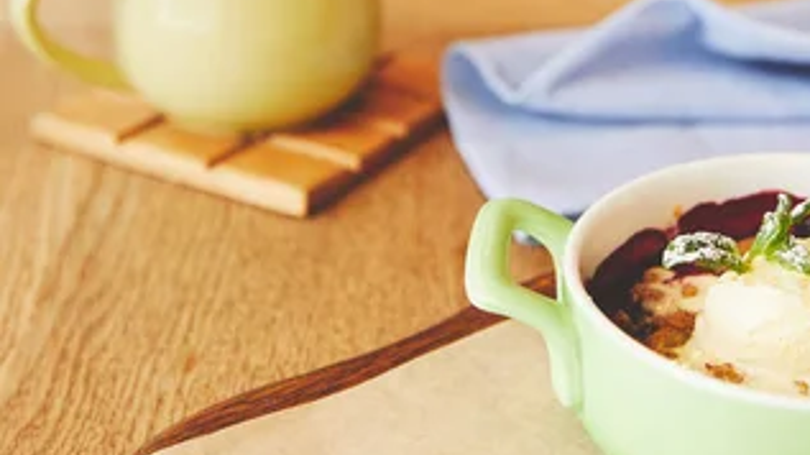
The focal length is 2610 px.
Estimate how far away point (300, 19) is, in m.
0.89
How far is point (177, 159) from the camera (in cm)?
89.0
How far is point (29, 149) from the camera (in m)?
0.92
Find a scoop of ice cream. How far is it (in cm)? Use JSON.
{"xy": [806, 328], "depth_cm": 69.0}
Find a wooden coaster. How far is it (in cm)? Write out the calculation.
Position in the image: (256, 159)
Opposite edges: (37, 139), (440, 118)
Size in the image = √((440 − 37)² + (139 − 118)²) = 404 px
True size ≈ 14.0 cm
Distance = focal length × true size ÷ size in the image = 2610 × 14.0 ÷ 404 = 90.4 cm
